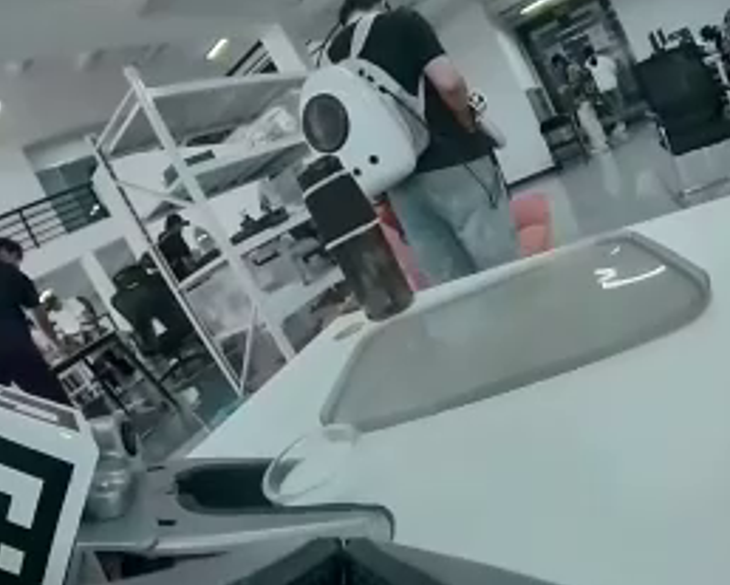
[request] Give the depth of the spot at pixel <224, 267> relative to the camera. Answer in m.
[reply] 2.16
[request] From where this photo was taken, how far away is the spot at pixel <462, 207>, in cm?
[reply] 137
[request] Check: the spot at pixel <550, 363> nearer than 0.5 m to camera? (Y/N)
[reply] Y
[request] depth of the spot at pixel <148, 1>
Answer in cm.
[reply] 250
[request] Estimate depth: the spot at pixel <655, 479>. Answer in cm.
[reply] 18
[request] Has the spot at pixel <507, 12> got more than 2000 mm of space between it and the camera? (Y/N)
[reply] Y
